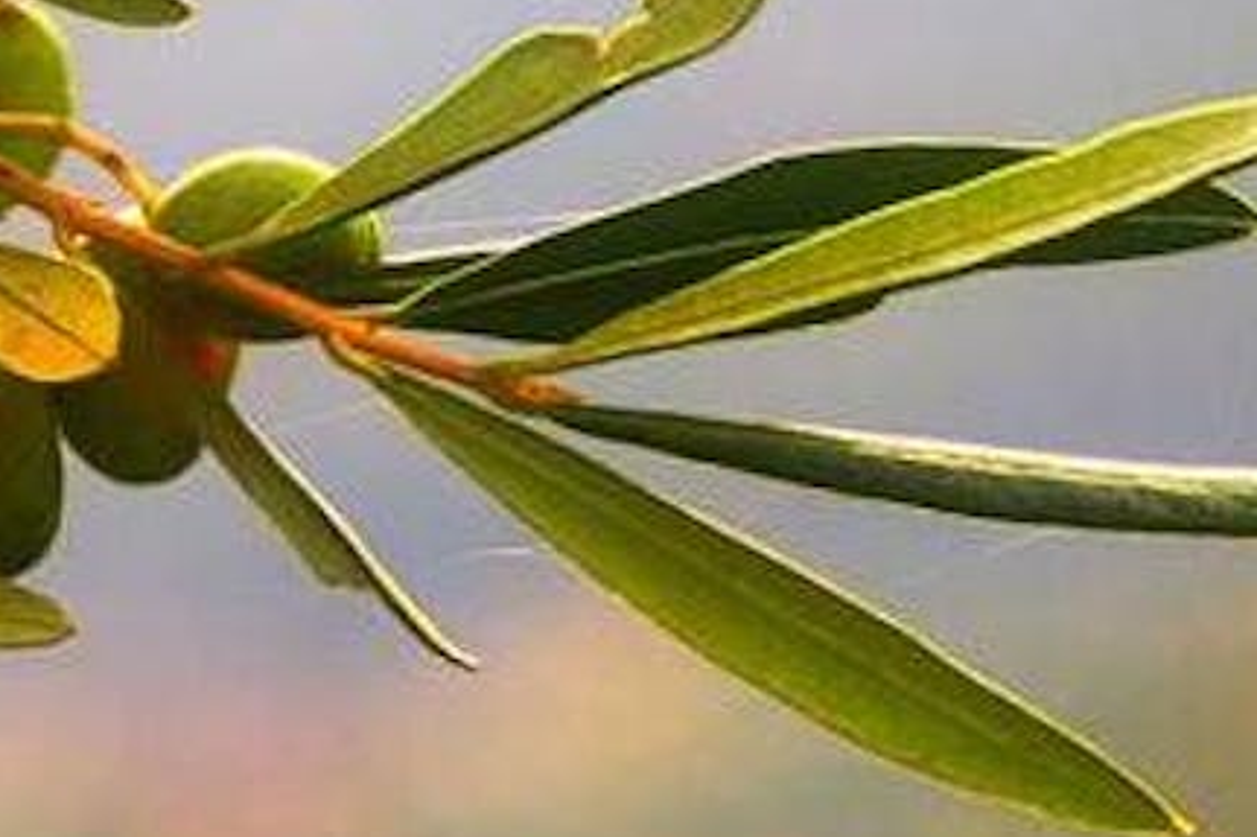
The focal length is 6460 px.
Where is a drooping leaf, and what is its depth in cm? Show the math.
Location: (783, 625)
Edges: (380, 386), (1173, 835)
Span in the image = √((1173 − 380)² + (835 − 386)²) = 911 px
True span ≈ 5.8 cm
Distance from the camera = focal length × true span / span in the image = 6460 × 5.8 / 911 = 41.1 cm
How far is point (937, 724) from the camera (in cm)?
40.9
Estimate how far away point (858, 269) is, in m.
0.398
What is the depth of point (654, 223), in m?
0.425
